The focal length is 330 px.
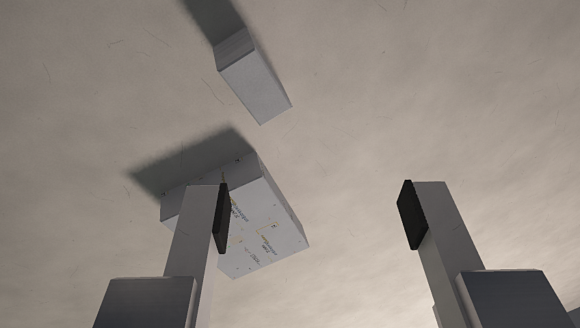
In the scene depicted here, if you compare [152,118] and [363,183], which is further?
[363,183]

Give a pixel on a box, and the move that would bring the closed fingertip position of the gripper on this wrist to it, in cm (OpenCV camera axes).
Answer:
[252, 216], offset (-3.7, 3.0, 13.0)

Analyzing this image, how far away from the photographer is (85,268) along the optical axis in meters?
0.280

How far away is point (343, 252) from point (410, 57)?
236 millimetres

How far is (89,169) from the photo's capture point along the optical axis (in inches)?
8.41

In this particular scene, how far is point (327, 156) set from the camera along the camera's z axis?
0.863ft

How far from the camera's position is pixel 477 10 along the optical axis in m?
0.207

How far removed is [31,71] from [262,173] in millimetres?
136

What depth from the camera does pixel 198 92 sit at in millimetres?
196

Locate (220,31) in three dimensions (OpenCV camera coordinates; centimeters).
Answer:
(-3.7, -7.1, 17.6)

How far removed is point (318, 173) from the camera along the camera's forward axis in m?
0.273

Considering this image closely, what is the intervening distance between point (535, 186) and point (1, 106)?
0.497m

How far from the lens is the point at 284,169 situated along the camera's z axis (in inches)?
10.23

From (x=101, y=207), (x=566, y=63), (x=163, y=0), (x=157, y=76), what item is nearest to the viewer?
(x=163, y=0)

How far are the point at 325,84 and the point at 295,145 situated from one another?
5.2 centimetres

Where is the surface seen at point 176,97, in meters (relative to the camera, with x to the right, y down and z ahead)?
(-0.068, -0.040, 0.195)

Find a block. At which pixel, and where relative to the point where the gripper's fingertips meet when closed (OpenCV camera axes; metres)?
(251, 76), offset (-0.029, -0.055, 0.049)

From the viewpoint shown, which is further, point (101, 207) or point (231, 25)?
point (101, 207)

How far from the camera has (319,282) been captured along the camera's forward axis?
0.416 m
